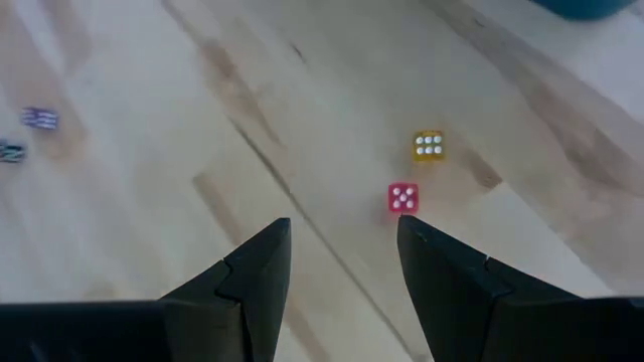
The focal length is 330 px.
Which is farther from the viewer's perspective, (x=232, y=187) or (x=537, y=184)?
(x=232, y=187)

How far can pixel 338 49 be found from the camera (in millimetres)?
180

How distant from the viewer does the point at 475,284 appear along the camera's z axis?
63 mm

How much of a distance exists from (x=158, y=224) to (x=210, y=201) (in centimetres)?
4.0

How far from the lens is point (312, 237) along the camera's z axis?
17.5 centimetres

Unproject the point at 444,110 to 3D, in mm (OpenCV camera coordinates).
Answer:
(61, -34, 162)

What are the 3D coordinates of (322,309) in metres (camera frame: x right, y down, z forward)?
(0.001, 0.068, 0.171)

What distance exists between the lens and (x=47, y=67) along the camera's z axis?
245 millimetres

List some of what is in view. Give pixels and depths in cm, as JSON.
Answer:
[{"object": "tiny red die", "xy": [404, 197], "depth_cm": 15.4}]

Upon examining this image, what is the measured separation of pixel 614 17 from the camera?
0.144 meters

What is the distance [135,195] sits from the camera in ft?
0.693

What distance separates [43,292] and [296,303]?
0.189 m

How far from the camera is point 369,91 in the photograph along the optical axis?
0.569ft

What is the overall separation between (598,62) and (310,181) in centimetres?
14.4

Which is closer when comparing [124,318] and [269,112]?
[124,318]

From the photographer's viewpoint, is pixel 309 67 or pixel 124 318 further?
pixel 309 67

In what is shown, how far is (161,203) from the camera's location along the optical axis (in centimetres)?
20.5

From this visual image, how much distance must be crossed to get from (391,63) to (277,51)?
2.65 inches
